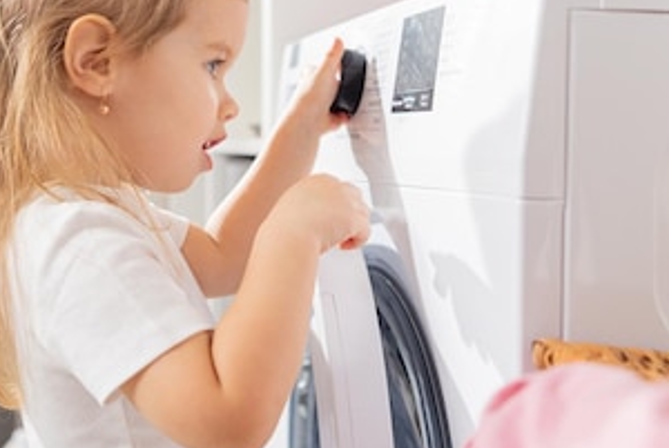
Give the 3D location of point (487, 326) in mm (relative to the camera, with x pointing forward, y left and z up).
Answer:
(702, -91, -61)

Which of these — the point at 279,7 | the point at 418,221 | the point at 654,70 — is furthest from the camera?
the point at 279,7

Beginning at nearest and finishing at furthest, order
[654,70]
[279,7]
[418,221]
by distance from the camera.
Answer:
[654,70] < [418,221] < [279,7]

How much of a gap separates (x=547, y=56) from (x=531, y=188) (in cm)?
7

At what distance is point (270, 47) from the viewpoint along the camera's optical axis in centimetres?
128

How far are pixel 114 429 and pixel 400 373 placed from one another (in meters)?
0.22

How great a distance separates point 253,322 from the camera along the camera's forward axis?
0.73 m

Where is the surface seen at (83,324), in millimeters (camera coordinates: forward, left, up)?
(754, 160, -64)

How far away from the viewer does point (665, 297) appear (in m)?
0.69

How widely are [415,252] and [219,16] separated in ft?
0.80

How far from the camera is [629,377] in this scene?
0.45 meters

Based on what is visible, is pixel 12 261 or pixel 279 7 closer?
pixel 12 261

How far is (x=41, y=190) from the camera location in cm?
83

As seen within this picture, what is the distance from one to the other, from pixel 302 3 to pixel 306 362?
419 mm

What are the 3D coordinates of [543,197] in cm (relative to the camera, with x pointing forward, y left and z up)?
(66, -12, 2)

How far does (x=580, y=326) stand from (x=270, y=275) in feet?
0.67

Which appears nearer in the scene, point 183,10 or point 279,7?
point 183,10

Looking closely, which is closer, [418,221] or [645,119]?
[645,119]

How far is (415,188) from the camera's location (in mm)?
822

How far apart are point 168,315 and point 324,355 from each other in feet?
0.56

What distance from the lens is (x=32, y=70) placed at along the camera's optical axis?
852mm

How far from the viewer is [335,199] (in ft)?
2.70

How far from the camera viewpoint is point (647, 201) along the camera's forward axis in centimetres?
68
